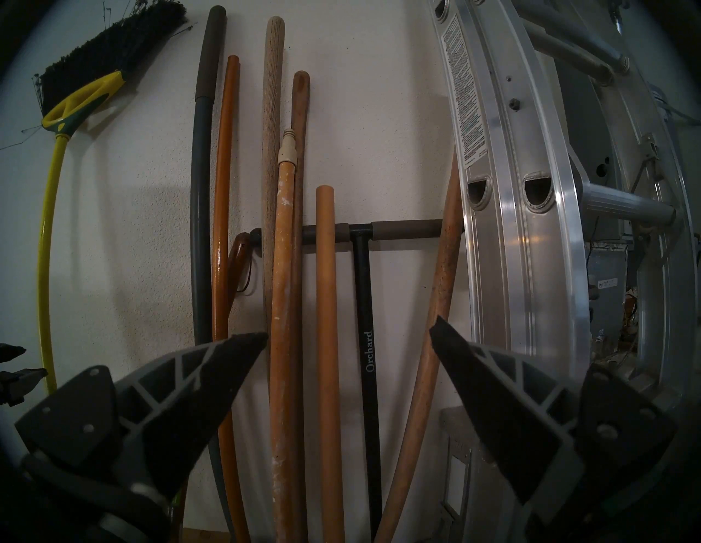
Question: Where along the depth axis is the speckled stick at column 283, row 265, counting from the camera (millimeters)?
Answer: 366 mm

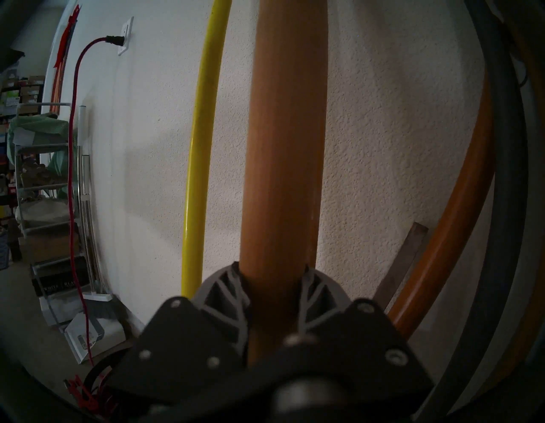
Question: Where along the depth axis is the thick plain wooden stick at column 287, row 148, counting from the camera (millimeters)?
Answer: 87 mm

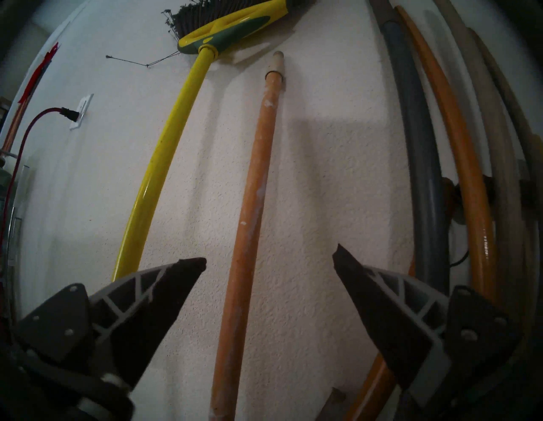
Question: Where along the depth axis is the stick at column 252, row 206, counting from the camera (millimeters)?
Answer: 216 mm

